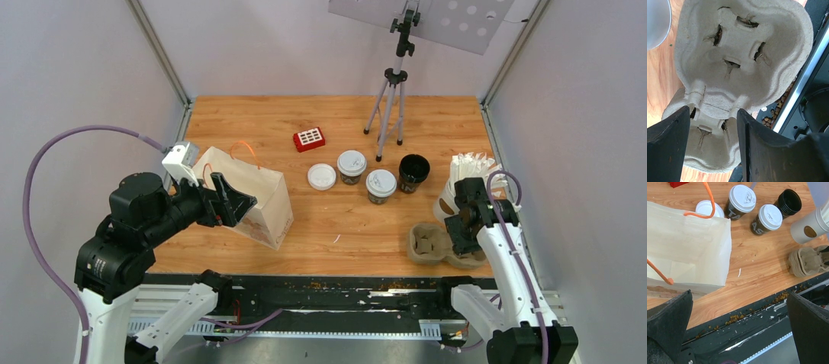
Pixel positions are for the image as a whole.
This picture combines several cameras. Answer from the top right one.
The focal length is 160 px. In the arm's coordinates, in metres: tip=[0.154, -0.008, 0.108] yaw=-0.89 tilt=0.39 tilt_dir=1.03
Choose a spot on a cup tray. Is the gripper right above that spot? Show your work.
Cup tray: at (742, 49)
Going straight down, the gripper lands at: (715, 101)
Error right in the picture ≈ 0.023 m
Error up in the picture ≈ 0.042 m
Picture right, in the arm's axes = (cos(yaw), sin(yaw)) = (cos(-0.89), sin(-0.89)) = (0.629, -0.777)
Picture up, in the arm's axes = (-sin(yaw), cos(yaw)) = (0.777, 0.629)
Move = error right × picture right + error up × picture up = 0.023 × (0.629, -0.777) + 0.042 × (0.777, 0.629) = (0.047, 0.009) m
New position = tip + move = (0.154, -0.008) + (0.047, 0.009) = (0.201, 0.001) m
Length of the move = √(0.047² + 0.009²) = 0.048 m
Lined up (within 0.02 m)? 0.048 ≥ 0.02, so no
